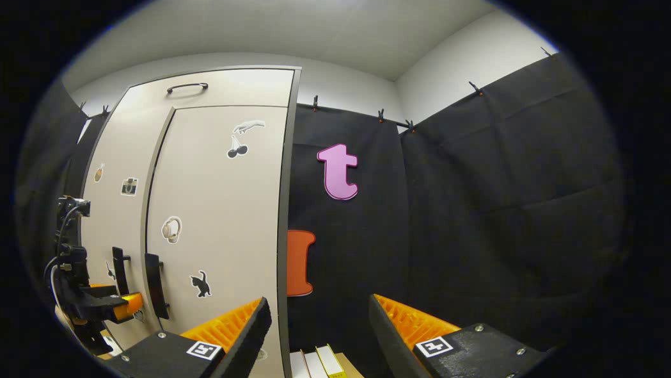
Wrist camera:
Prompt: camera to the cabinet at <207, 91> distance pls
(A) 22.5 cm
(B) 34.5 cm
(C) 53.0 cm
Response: (B) 34.5 cm

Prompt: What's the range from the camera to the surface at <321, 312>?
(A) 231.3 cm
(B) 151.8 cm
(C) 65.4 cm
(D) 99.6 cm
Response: (C) 65.4 cm

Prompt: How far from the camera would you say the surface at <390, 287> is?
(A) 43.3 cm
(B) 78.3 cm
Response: (B) 78.3 cm

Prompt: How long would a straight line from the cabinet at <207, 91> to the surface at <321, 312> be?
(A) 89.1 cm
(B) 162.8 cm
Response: (A) 89.1 cm

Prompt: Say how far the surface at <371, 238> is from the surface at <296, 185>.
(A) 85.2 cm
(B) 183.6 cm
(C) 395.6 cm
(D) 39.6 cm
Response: (D) 39.6 cm

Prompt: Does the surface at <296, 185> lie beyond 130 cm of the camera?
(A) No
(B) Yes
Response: (A) No

